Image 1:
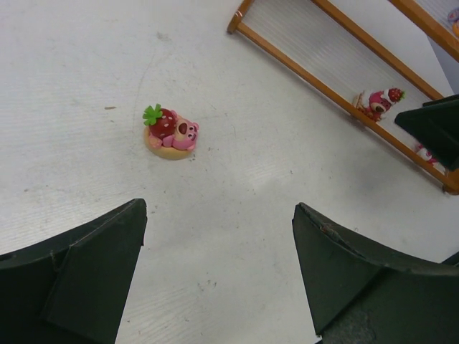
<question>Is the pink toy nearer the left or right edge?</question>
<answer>Right</answer>
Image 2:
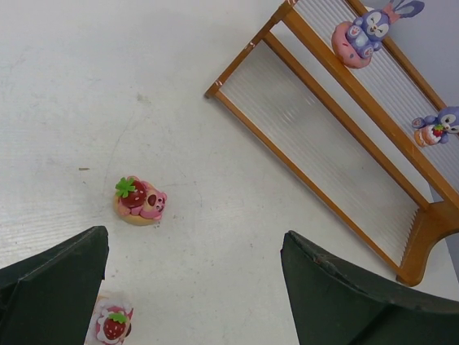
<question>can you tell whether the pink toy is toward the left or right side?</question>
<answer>Left</answer>
